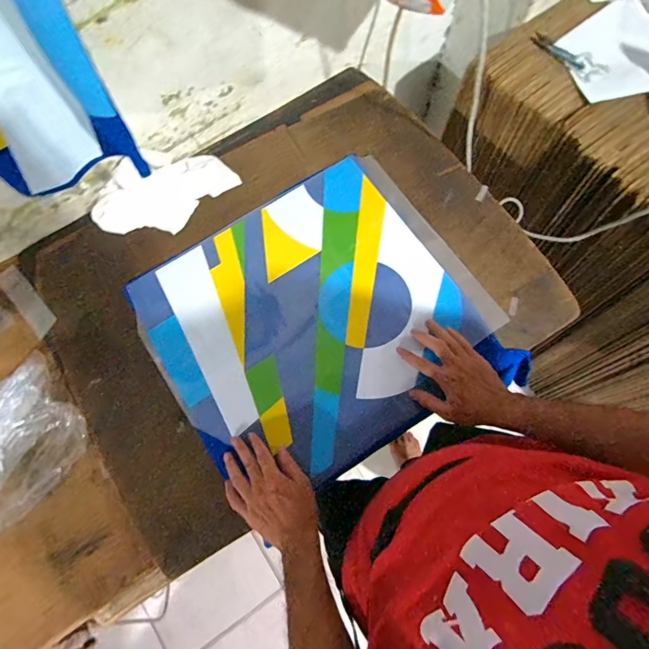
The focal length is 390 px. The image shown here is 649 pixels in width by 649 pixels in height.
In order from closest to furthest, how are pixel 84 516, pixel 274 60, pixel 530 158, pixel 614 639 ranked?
1. pixel 614 639
2. pixel 84 516
3. pixel 274 60
4. pixel 530 158

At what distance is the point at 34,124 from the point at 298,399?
483 mm

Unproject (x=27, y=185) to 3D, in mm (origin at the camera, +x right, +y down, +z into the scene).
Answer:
(-351, -165, 454)

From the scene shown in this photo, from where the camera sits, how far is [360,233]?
69.7 centimetres

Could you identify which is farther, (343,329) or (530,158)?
(530,158)

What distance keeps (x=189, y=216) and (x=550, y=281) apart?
2.141ft

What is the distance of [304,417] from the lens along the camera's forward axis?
615 millimetres

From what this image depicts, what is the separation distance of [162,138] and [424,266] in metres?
0.526

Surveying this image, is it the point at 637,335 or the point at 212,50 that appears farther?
the point at 637,335

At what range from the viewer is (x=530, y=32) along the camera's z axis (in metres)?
0.740

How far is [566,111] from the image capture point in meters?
0.697

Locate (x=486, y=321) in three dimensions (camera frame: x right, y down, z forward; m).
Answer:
(0.269, -0.005, 0.647)

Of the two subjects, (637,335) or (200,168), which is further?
(637,335)

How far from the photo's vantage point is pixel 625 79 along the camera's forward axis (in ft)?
2.310

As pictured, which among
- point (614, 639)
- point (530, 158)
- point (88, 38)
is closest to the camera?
point (614, 639)

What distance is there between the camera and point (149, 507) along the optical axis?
1.958 feet

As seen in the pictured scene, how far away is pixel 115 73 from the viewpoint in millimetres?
559

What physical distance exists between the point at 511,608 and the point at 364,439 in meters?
0.364

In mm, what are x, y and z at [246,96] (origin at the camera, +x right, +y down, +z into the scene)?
(-148, -437, 731)

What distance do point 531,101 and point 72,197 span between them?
0.862 meters

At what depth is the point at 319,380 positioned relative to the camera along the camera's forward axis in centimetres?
63.6

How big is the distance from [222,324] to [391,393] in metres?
0.302

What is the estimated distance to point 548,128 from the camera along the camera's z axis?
2.344 feet
